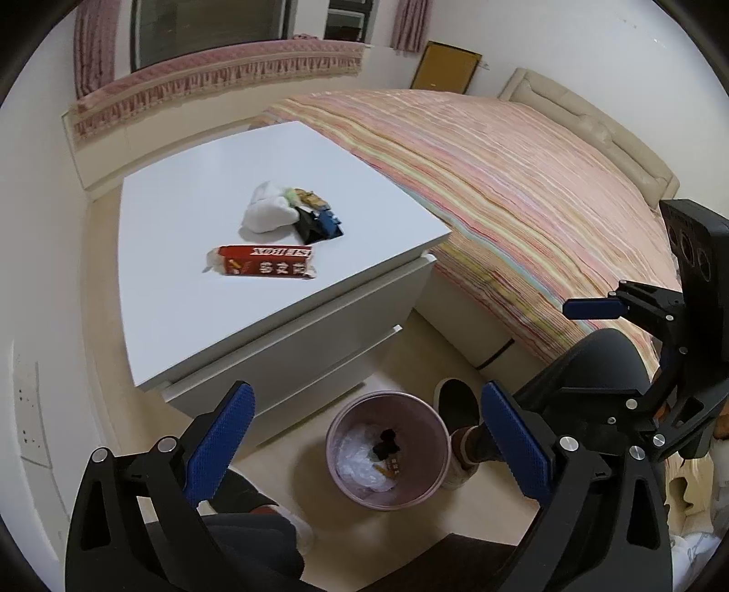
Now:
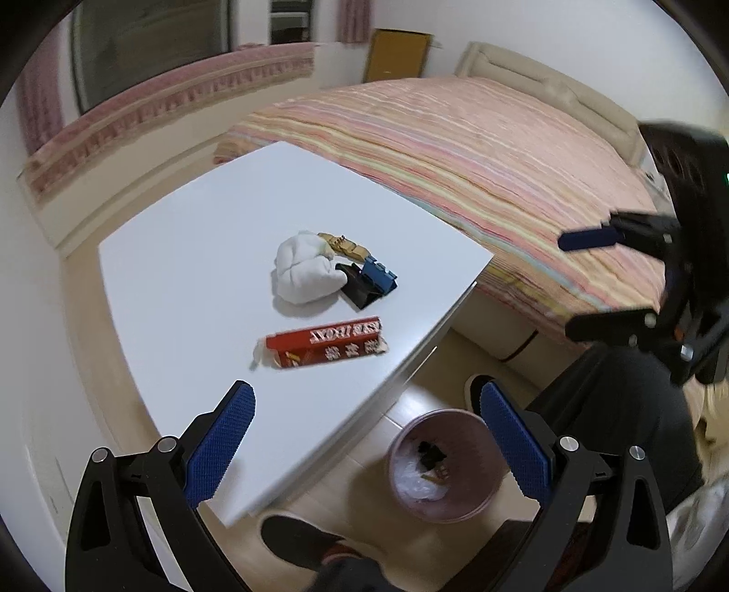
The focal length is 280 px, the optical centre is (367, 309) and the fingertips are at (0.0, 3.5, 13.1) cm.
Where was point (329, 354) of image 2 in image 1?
[263, 268]
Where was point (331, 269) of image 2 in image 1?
[285, 205]
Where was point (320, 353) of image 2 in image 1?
[256, 266]
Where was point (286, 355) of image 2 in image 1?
[230, 262]
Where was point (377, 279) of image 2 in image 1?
[324, 222]
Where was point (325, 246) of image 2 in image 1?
[289, 191]
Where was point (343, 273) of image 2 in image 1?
[295, 211]
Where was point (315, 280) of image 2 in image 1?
[270, 211]
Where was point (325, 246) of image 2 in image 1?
[291, 192]
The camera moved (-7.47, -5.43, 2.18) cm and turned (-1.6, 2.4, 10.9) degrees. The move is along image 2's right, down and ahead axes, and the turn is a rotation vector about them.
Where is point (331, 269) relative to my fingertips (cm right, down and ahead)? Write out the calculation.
In image 1: (285, 205)
Lens distortion: too large to triangulate
Depth ≈ 21.0 cm
Right of the camera = (x − centre x) × depth / focal length = (331 − 367) × 21.0 / 280 = -2.7 cm
Down from the camera = (y − centre y) × depth / focal length = (269 − 309) × 21.0 / 280 = -3.0 cm
Offset = (right, down, depth) − fingertips = (-2.7, -3.0, 21.0) − (0.0, 3.5, 13.1) = (-2.7, -6.5, 7.9) cm
Between the fingers? no
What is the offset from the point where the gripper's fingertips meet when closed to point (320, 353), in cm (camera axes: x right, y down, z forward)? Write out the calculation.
In image 1: (256, 266)
Lens distortion: too large to triangulate
Depth ≈ 19.3 cm
Right of the camera = (x − centre x) × depth / focal length = (320 − 367) × 19.3 / 280 = -3.2 cm
Down from the camera = (y − centre y) × depth / focal length = (353 − 309) × 19.3 / 280 = 3.0 cm
Offset = (right, down, depth) − fingertips = (-3.2, 3.0, 19.3) − (0.0, 3.5, 13.1) = (-3.2, -0.5, 6.2) cm
Between the fingers? no
